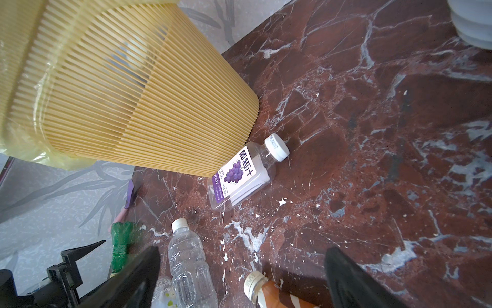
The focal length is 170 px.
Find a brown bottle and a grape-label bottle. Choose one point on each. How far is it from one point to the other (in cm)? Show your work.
Brown bottle: pixel (262, 292), depth ≈ 21.4 cm
Grape-label bottle: pixel (245, 174), depth ≈ 27.3 cm
Difference across the image ≈ 13.1 cm
Depth difference = 27.3 - 21.4 = 5.9 cm
Distance = √(difference across the image² + depth difference²) = √(13.1² + 5.9²) = 14.4 cm
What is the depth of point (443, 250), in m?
0.153
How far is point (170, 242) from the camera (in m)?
0.328
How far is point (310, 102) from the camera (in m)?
0.277
